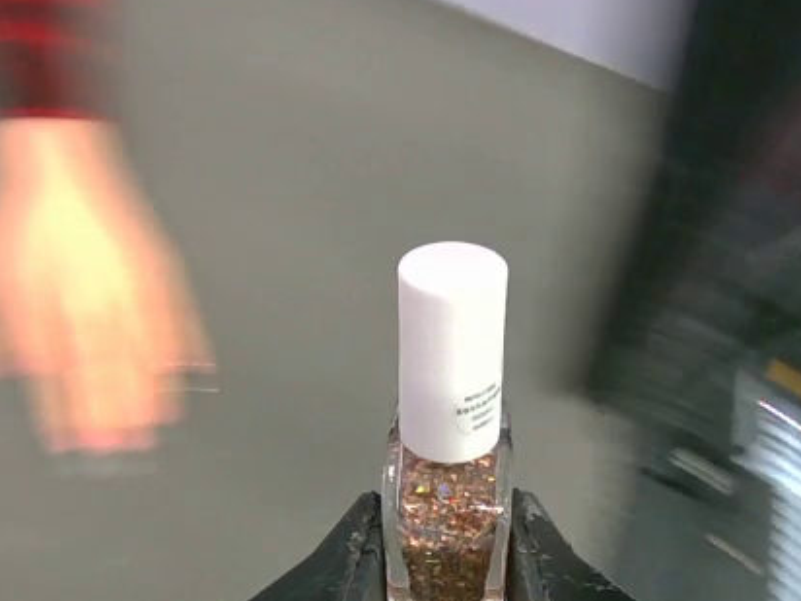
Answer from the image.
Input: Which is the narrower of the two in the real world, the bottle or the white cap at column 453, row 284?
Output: The white cap
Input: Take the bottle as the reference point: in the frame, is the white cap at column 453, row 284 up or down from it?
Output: Up
